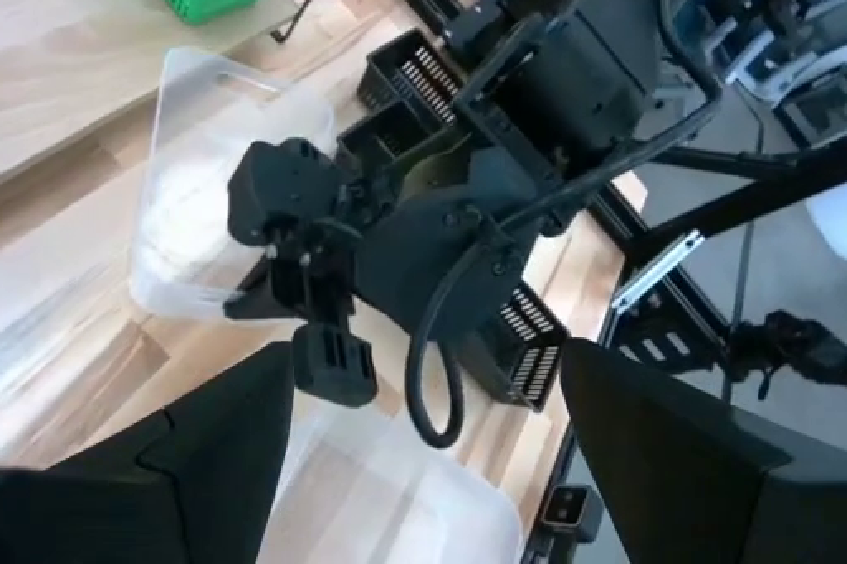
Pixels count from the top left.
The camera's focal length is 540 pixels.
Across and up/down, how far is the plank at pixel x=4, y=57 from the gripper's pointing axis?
left by 26.6 cm, up by 7.0 cm
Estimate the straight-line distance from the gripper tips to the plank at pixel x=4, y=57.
roughly 40.0 cm
